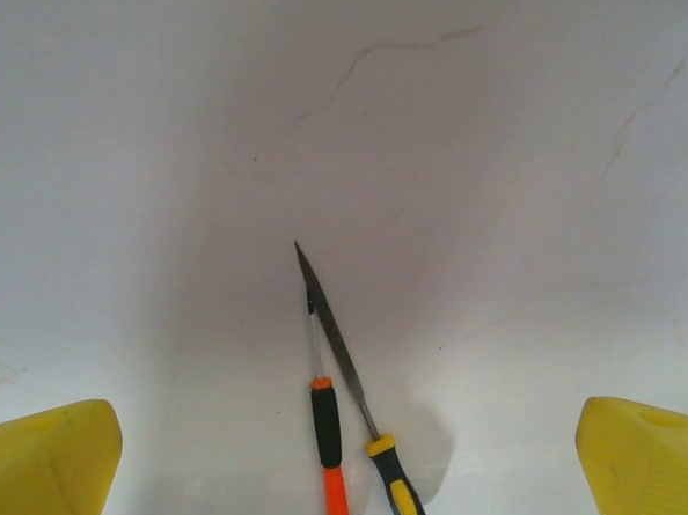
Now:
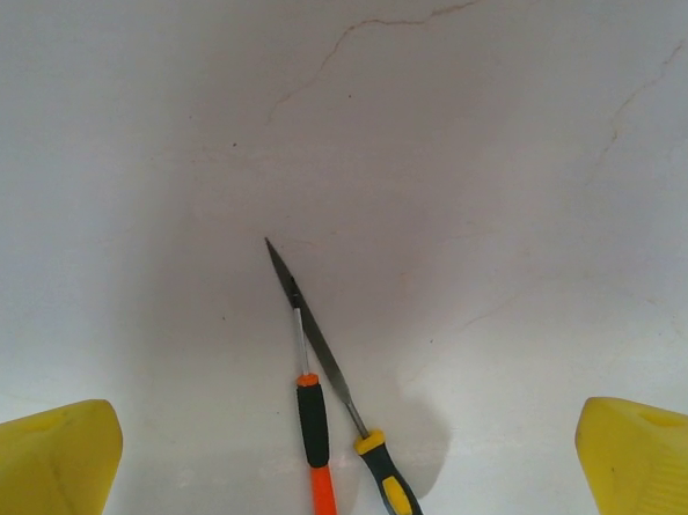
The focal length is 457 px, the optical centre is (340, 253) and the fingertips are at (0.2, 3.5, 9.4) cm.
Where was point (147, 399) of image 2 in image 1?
[170, 401]
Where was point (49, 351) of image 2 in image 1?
[77, 352]
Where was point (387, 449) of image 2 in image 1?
[397, 453]
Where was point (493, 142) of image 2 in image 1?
[499, 158]
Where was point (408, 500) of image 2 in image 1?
[414, 504]
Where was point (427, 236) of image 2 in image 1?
[437, 246]
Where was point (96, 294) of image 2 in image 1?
[123, 299]
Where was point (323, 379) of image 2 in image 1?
[339, 381]
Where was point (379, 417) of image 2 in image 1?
[390, 421]
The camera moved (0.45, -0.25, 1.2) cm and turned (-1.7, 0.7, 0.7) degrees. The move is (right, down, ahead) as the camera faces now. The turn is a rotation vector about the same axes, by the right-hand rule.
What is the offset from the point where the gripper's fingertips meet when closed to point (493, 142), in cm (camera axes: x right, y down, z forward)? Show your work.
Match in image 1: (499, 158)
Lens distortion: small
With the camera's turn undone = (499, 158) rotated by (1.7, -0.7, -0.7) degrees = (493, 142)
Disparity in x = 493 - 493 = 0 px, too small to triangulate
Depth by eye ~ 24.2 cm
Right of the camera = (x - centre x) * depth / focal length = (493 - 340) * 24.2 / 457 = 8.1 cm
Down from the camera = (y - centre y) * depth / focal length = (142 - 253) * 24.2 / 457 = -5.9 cm
Offset = (right, down, depth) - fingertips = (8.1, -5.9, 24.2) - (0.2, 3.5, 9.4) = (7.9, -9.4, 14.8) cm
Between the fingers? no
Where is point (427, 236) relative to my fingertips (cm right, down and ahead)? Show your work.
Match in image 1: (437, 246)
Lens distortion: small
With the camera's turn undone = (437, 246) rotated by (1.7, -0.7, -0.7) degrees = (431, 231)
Disparity in y = 231 - 236 = -5 px, too small to triangulate
Depth by eye ~ 24.0 cm
Right of the camera = (x - centre x) * depth / focal length = (427 - 340) * 24.0 / 457 = 4.6 cm
Down from the camera = (y - centre y) * depth / focal length = (236 - 253) * 24.0 / 457 = -0.9 cm
Offset = (right, down, depth) - fingertips = (4.6, -0.9, 24.0) - (0.2, 3.5, 9.4) = (4.4, -4.4, 14.6) cm
Between the fingers? no
